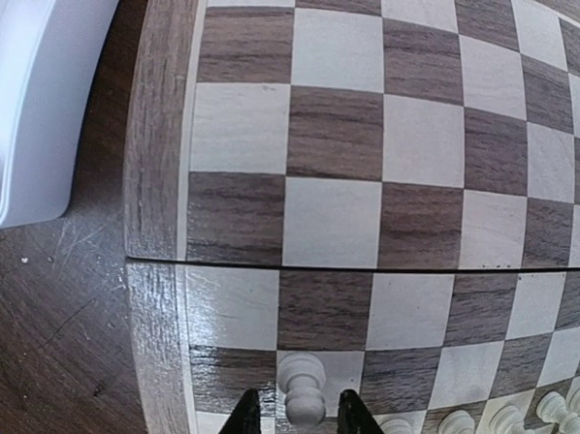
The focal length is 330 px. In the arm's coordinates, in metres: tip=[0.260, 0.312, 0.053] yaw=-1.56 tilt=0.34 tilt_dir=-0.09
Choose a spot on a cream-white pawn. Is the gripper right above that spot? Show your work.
Cream-white pawn: pixel (399, 431)
Going straight down, the gripper lands at: (300, 405)
Offset right in the picture ≈ 0.038 m
Offset up in the picture ≈ -0.024 m
Picture right, in the arm's axes = (cos(yaw), sin(yaw)) = (cos(-1.56), sin(-1.56)) = (0.011, -1.000)
Picture up, in the arm's axes = (-sin(yaw), cos(yaw)) = (1.000, 0.011)
Move = offset right * picture right + offset up * picture up = 0.038 * (0.011, -1.000) + (-0.024) * (1.000, 0.011) = (-0.024, -0.038) m
New position = tip + move = (0.260, 0.312) + (-0.024, -0.038) = (0.236, 0.274) m
Length of the move = sqrt((-0.024)^2 + (-0.038)^2) = 0.045 m
Lined up (within 0.02 m)? 0.045 >= 0.02, so no
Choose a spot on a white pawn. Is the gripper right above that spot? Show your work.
White pawn: pixel (302, 377)
Going straight down, the gripper lands at: (300, 405)
Offset right in the picture ≈ 0.001 m
Offset up in the picture ≈ 0.006 m
Picture right, in the arm's axes = (cos(yaw), sin(yaw)) = (cos(-1.56), sin(-1.56)) = (0.011, -1.000)
Picture up, in the arm's axes = (-sin(yaw), cos(yaw)) = (1.000, 0.011)
Move = offset right * picture right + offset up * picture up = 0.001 * (0.011, -1.000) + 0.006 * (1.000, 0.011) = (0.006, -0.001) m
New position = tip + move = (0.260, 0.312) + (0.006, -0.001) = (0.266, 0.311) m
Length of the move = sqrt(0.006^2 + (-0.001)^2) = 0.006 m
Lined up (within 0.02 m)? 0.006 < 0.02, so yes
